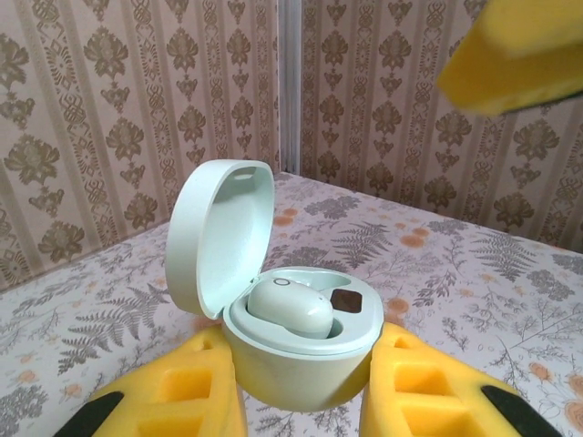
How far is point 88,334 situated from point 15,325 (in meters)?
0.099

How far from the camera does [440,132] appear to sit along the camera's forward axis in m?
0.709

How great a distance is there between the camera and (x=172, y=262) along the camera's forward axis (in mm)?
74

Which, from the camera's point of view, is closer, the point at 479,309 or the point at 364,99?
the point at 479,309

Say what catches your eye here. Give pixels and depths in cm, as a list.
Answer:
- case (301, 364): 7.2 cm

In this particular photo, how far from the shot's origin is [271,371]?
7.3 centimetres

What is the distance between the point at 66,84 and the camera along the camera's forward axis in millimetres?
513

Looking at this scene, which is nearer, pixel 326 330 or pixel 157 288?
pixel 326 330

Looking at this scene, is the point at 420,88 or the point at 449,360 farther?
the point at 420,88

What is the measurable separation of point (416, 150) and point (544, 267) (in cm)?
32.8

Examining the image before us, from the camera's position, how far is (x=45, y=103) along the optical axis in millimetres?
498

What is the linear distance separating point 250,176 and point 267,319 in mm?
41

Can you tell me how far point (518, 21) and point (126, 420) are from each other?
126 millimetres

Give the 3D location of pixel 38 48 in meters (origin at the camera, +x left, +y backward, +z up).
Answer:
(0.347, -0.476, 0.231)

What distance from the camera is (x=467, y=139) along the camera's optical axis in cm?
68.2

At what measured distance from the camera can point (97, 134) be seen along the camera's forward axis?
567 millimetres

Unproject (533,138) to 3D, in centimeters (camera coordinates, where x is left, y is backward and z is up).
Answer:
(-41.7, -61.4, 14.0)

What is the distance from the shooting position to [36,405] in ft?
1.116
